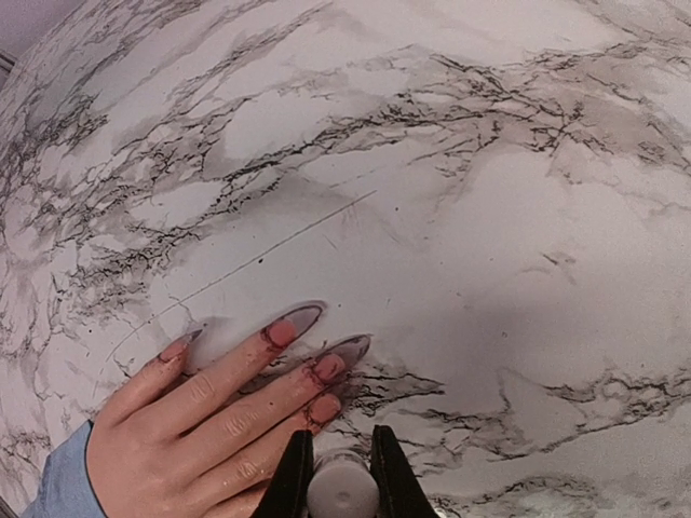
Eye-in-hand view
Query: How far would I have to move to get from the brush handle @ (x=341, y=493) to the spot at (x=158, y=166) in a straight line? Answer in cm.
Result: 21.6 cm
Query: Between the brush handle @ (x=341, y=493) and the spot at (x=608, y=499), which is further from where the shot was taken?
Result: The spot at (x=608, y=499)
Query: Please tell me whether the spot at (x=158, y=166) or the spot at (x=482, y=175) is farther from the camera.
Result: The spot at (x=158, y=166)
Query: How much distance separates the camera from the nails @ (x=283, y=327)? Answer in cm.
Result: 14.5 cm
Query: Find which of the spot at (x=591, y=183) and the spot at (x=205, y=21) lies farther from the camera.
Result: The spot at (x=205, y=21)
Query: Is the spot at (x=393, y=237) or the spot at (x=516, y=326) the nearer one?
Result: The spot at (x=516, y=326)
Query: Q: distance between the spot at (x=516, y=326) and the nails @ (x=283, y=327)? Answer in cm.
Result: 9.1 cm
